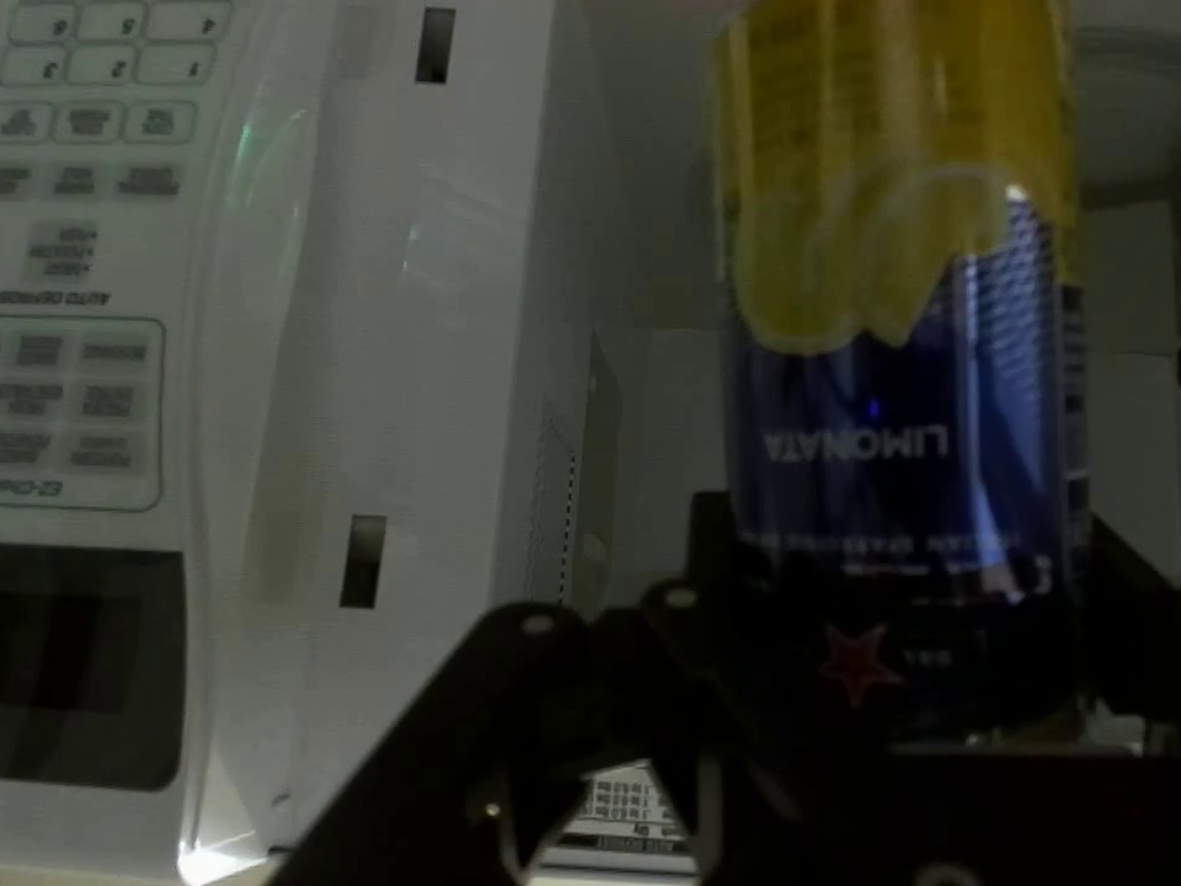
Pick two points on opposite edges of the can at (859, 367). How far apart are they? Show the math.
True span: about 5.3 cm
Edges: (724, 373), (1083, 359)
Span in pixels = sqrt((1083 - 724)^2 + (373 - 359)^2) = 359 px
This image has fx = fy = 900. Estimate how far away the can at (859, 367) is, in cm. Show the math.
Distance = focal length * true span / span in pixels = 900 * 5.3 / 359 = 13.3 cm
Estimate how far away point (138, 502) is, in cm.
20.0
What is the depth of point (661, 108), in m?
0.35
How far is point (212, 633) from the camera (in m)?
0.20
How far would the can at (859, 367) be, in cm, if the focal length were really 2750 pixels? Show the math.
Distance = focal length * true span / span in pixels = 2750 * 5.3 / 359 = 40.6 cm
